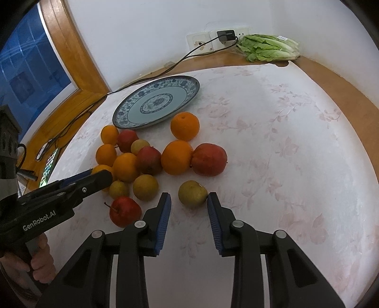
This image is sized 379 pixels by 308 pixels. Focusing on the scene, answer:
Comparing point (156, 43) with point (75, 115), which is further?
point (75, 115)

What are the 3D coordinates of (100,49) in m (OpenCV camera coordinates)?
(-0.298, -0.364, 0.313)

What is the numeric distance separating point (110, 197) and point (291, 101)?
29.3cm

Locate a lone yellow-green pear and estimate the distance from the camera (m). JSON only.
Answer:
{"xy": [192, 193], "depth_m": 0.118}

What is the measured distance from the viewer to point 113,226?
5.29 inches

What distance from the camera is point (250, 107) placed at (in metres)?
0.19

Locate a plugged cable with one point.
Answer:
(225, 35)

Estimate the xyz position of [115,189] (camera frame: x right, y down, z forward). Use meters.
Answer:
(-0.079, 0.031, 0.138)

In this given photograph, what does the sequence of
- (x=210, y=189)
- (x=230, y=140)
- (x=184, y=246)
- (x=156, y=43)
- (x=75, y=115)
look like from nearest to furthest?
(x=184, y=246), (x=210, y=189), (x=230, y=140), (x=156, y=43), (x=75, y=115)

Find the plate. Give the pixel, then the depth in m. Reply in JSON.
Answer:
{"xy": [123, 111], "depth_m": 0.266}

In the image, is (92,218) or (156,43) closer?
(92,218)

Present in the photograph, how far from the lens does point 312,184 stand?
10.5cm

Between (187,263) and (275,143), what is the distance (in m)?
0.15

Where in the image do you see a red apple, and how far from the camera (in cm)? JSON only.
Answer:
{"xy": [124, 211], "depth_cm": 11.5}

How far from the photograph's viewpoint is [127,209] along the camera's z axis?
0.385ft

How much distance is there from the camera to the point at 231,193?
0.13 meters

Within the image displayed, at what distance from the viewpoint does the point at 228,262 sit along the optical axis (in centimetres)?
9.4

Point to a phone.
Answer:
(48, 167)

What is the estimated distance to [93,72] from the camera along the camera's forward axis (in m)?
0.35

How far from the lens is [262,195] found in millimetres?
119

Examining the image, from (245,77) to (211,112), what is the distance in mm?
134

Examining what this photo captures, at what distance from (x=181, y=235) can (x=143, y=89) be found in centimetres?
31.0
